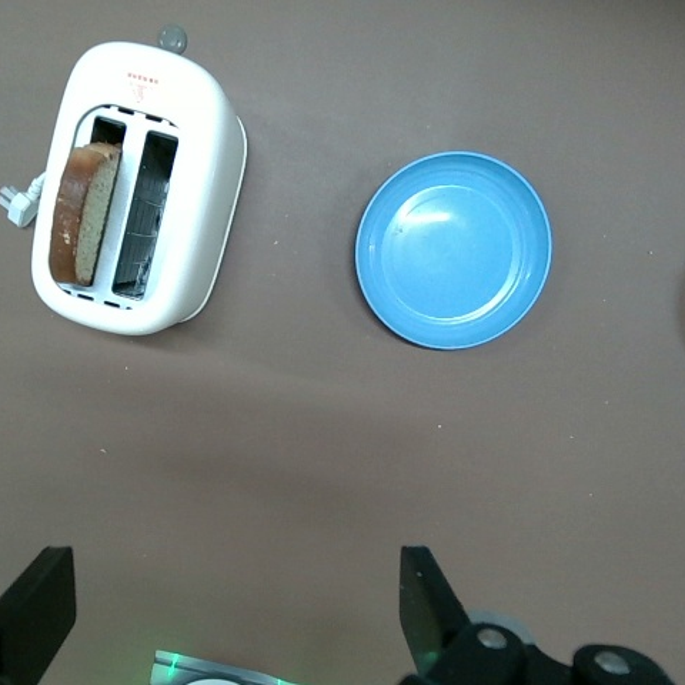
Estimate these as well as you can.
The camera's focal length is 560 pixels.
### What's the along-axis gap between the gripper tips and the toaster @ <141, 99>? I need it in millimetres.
Something like 268 millimetres.

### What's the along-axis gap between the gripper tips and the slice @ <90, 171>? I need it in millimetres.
Something like 231 millimetres.

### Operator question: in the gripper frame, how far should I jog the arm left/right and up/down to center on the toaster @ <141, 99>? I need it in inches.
You'd move 3.5 inches to the left and 8.9 inches up.

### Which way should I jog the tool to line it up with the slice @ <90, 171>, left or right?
Left, I think.

